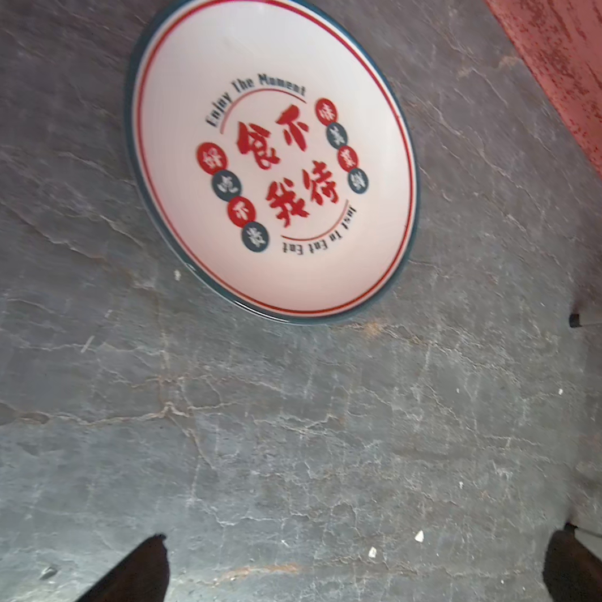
the top plate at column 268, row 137 left/right of gripper: left
the top plate vertical misalignment, end effector frame: up: 84 mm
